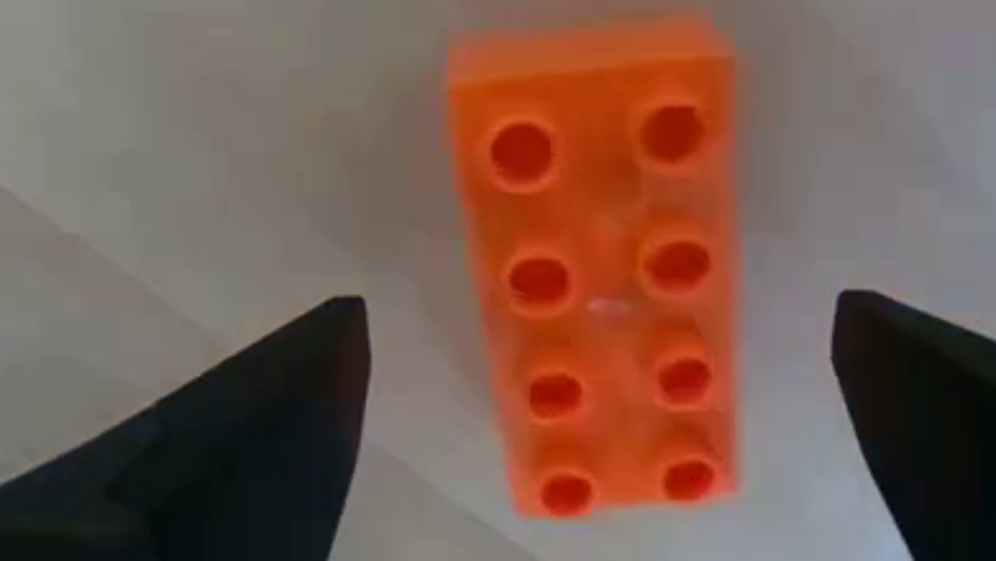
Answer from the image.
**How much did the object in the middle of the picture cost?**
I can't tell its price from the photo.

**At what distance from the camera does the orange-red block located at (592, 265) appear? Report lengths in millimetres.**
About 102 mm

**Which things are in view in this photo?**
An orange toy brick, two dark gripper fingers and a pale surface are in view.

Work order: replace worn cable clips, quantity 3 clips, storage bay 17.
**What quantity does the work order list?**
3 clips

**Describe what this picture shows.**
An orange toy brick with eight hollow round studs rests on a pale surface, between two dark gripper fingers.

